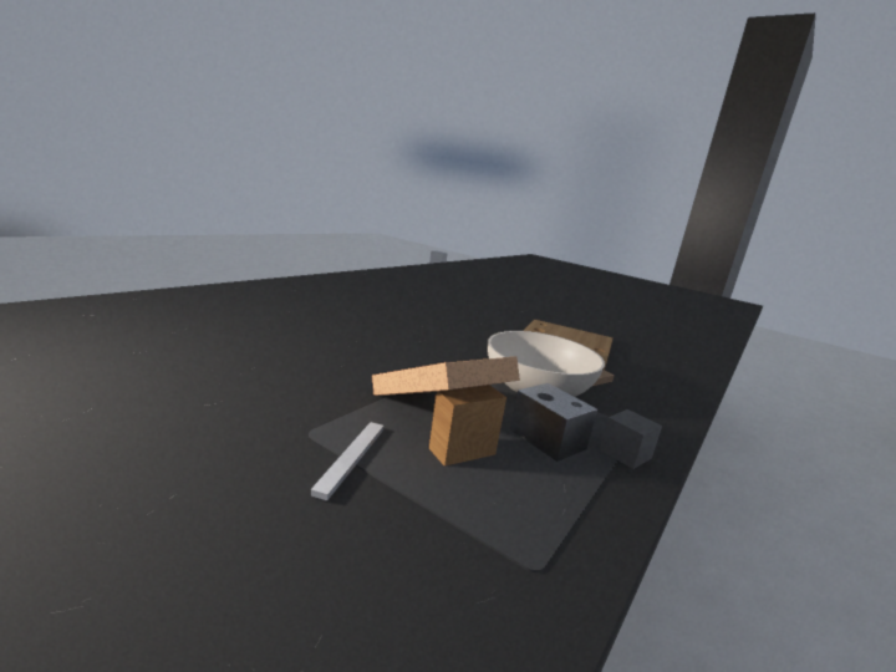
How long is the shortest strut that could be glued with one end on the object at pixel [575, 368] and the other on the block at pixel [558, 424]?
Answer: Roughly 1.4 centimetres
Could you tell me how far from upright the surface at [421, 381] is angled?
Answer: Roughly 0°
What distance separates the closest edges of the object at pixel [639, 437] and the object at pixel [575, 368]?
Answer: Roughly 6.2 centimetres
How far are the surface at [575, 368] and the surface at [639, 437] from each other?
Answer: Roughly 19.8 centimetres
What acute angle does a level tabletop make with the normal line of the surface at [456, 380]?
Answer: Roughly 28°
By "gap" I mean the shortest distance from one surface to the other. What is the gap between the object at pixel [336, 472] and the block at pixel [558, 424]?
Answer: Roughly 14.2 centimetres
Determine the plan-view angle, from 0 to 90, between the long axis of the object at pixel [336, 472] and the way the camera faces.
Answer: Roughly 12°
